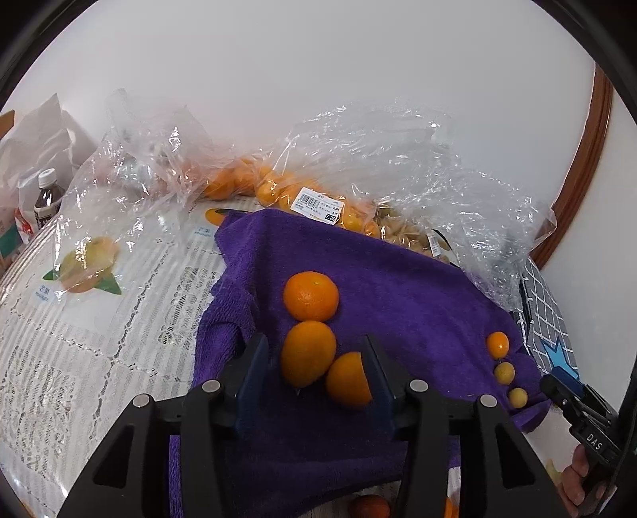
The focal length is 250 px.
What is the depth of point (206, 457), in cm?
4.5
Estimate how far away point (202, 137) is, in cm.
22.2
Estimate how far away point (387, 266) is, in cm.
26.1
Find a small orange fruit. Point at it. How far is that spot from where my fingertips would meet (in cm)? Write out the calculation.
Where the fingertips would meet: at (314, 340), depth ~ 13.1 cm
Small orange fruit: at (308, 351), depth ~ 13.3 cm
Forward = object depth - fingertip depth = 13.3 - 13.1 = 0.2 cm
Right of the fingertips ~ -0.3 cm
Down from the fingertips ~ 0.7 cm
Straight-line distance = sqrt(forward**2 + right**2 + down**2) = sqrt(0.2**2 + (-0.3)**2 + 0.7**2) = 0.8 cm
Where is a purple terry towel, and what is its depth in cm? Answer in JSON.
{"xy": [308, 452], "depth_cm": 10.9}
